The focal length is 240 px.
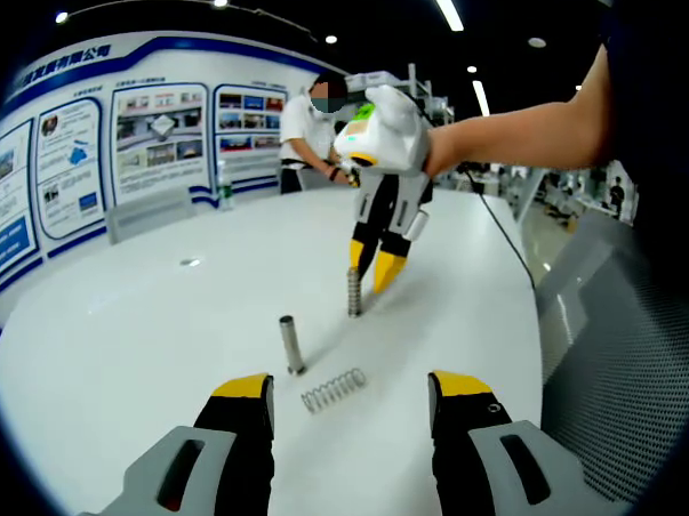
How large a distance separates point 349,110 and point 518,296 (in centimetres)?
355.0

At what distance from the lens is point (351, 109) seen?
10.014ft

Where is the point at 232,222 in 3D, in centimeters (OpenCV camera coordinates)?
(-37.2, -12.1, 74.2)

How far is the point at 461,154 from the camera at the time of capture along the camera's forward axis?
0.230 m

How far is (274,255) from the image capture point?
0.457 m

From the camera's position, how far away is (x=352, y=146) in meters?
0.196

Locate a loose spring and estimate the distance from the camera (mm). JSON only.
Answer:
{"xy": [333, 388], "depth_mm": 177}

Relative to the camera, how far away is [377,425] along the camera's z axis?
0.473 feet

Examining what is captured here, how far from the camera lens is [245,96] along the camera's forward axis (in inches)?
75.55

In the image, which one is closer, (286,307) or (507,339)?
(507,339)

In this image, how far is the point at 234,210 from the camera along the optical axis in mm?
951

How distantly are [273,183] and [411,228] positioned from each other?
262.2 centimetres

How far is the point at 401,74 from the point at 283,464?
4.804 meters

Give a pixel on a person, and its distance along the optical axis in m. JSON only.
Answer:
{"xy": [306, 131], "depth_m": 1.305}

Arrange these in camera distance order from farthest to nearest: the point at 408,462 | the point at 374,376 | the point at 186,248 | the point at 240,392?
the point at 186,248
the point at 374,376
the point at 408,462
the point at 240,392

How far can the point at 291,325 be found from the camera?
6.73 inches

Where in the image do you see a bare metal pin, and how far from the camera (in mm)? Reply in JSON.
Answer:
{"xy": [291, 345], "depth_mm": 177}

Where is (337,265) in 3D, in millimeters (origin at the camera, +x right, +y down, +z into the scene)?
(-11, 12, 403)

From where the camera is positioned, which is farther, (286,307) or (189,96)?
(189,96)

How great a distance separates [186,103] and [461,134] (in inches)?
91.04
